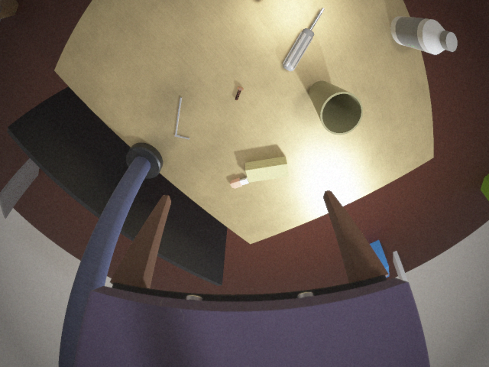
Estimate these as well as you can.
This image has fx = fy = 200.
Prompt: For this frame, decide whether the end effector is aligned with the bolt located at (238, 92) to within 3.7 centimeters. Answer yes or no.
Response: Yes

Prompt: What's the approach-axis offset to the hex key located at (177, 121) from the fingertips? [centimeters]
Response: 27.4 centimeters

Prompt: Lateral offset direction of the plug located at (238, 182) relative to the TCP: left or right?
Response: Left

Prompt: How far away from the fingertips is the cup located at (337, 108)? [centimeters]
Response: 28.0 centimeters

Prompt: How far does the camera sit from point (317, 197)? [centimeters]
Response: 49.8 centimeters

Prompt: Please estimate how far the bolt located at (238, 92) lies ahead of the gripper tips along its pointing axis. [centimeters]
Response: 26.6 centimeters

